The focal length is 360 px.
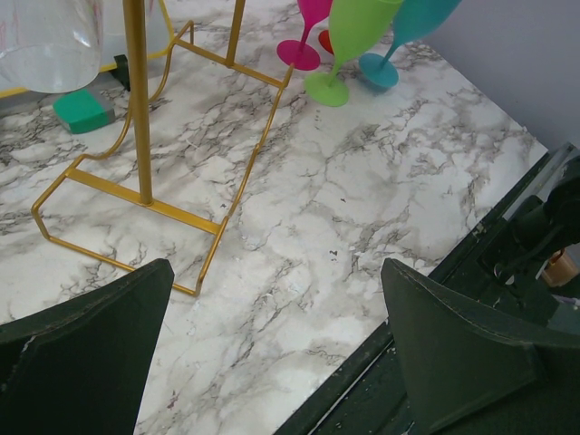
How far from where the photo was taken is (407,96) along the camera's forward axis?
0.616 meters

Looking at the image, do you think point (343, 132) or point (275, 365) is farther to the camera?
point (343, 132)

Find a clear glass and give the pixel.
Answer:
(50,40)

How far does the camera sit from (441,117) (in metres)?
0.614

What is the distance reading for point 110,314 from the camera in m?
0.099

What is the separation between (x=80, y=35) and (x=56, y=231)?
203mm

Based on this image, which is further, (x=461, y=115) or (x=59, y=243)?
(x=461, y=115)

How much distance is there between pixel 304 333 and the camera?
0.358 m

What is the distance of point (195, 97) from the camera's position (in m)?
0.474

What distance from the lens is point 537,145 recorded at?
0.660m

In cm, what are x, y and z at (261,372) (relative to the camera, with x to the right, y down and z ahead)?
(-2.9, 13.9, 32.8)

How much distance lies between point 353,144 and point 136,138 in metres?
0.334

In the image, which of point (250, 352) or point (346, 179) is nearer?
point (250, 352)

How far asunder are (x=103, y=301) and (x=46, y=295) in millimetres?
271

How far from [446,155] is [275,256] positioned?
1.139 feet

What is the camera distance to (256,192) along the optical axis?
425mm

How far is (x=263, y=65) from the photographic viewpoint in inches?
21.51

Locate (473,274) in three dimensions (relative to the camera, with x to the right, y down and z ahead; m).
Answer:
(0.235, 0.068, 0.459)

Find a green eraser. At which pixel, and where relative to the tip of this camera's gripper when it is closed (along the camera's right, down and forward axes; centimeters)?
[82,109], offset (-22.7, -14.4, 24.1)
